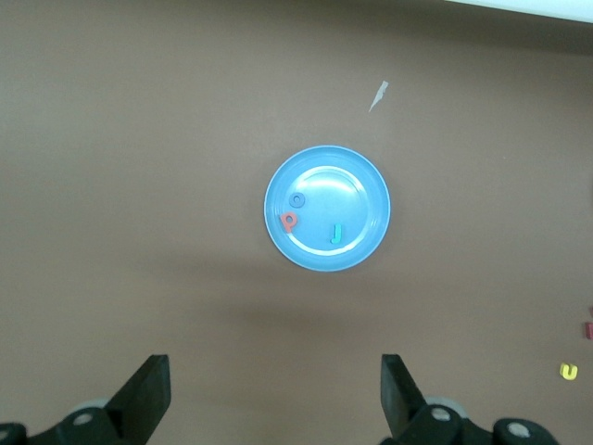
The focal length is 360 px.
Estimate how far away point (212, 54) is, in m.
0.562
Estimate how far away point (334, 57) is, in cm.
56.2
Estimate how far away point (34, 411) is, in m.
0.613
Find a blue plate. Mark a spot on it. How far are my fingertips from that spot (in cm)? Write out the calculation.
Where the fingertips would meet: pixel (276, 362), depth: about 16.4 cm
Blue plate: pixel (326, 204), depth: about 57.8 cm
Forward = object depth - fingertip depth = 57.8 - 16.4 = 41.4 cm
Right of the fingertips: about 5.4 cm
Down from the fingertips: about -9.8 cm
Total distance = sqrt(forward^2 + right^2 + down^2) = sqrt(41.4^2 + 5.4^2 + (-9.8)^2) = 42.9 cm
